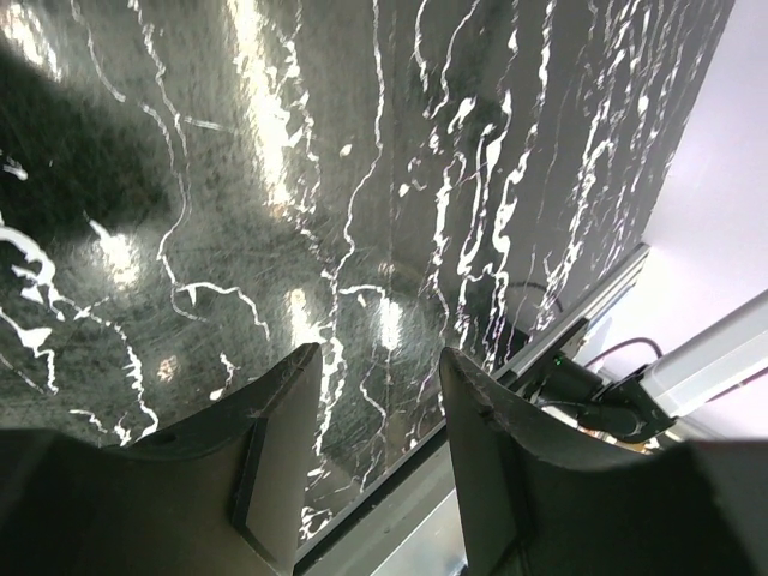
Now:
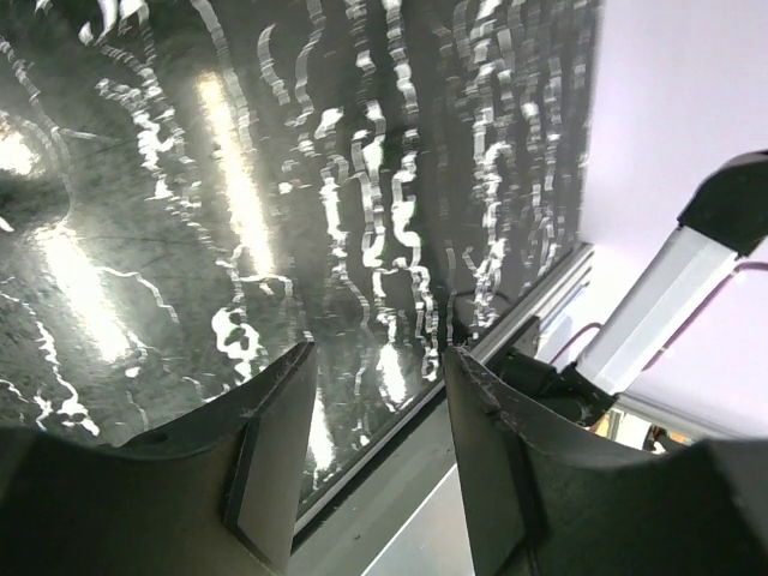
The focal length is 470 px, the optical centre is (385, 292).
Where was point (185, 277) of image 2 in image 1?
[286, 291]
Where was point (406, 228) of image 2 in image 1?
[501, 233]
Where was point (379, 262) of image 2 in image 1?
[469, 268]
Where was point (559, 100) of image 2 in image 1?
[669, 94]
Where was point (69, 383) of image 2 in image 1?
[151, 410]
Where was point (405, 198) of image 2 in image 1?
[509, 201]
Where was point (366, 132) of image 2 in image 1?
[492, 127]
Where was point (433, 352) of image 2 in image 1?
[492, 356]
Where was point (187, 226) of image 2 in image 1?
[300, 234]
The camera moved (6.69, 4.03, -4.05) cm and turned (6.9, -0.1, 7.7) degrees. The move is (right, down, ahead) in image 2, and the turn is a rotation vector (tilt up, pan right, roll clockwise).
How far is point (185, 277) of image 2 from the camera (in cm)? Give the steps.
Same point in image 1: (286, 291)
Lens distortion: small
Without the rotation = (286, 291) rotated by (-6.9, 0.1, -7.7) degrees = (291, 361)
Shift in x = 291 - 185 = 106 px
Pixels from centre = 291 - 385 = -94 px
Depth = (focal length · move right - pixels from centre · move ahead) / shift = (470 · 6.69 - (-94) · (-4.05)) / 106 = (3144.3 - 380.7) / 106 = 2763.6 / 106 = 26.1 cm
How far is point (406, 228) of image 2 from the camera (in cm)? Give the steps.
Same point in image 1: (501, 233)
Lens distortion: small
Without the rotation = (501, 233) rotated by (-6.9, 0.1, -7.7) degrees = (496, 275)
Shift in x = 496 - 406 = 90 px
Pixels from centre = 496 - 385 = 111 px
Depth = (focal length · move right - pixels from centre · move ahead) / shift = (470 · 6.69 - 111 · (-4.05)) / 90 = (3144.3 - (-449.55)) / 90 = 3593.85 / 90 = 39.9 cm
